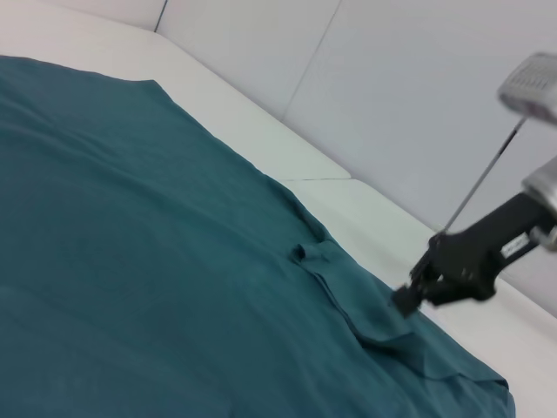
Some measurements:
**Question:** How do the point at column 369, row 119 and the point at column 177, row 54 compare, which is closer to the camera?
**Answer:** the point at column 369, row 119

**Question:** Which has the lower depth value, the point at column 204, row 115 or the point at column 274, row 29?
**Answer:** the point at column 204, row 115

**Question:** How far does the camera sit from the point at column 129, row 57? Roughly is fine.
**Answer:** 92cm

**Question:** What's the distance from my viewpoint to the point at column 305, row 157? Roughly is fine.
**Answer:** 91cm

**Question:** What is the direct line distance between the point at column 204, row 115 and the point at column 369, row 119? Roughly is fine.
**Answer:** 29cm

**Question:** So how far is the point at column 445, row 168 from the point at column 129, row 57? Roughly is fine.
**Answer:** 56cm

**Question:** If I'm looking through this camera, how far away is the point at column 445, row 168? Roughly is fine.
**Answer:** 87cm

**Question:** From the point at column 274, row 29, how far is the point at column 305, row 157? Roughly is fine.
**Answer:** 29cm

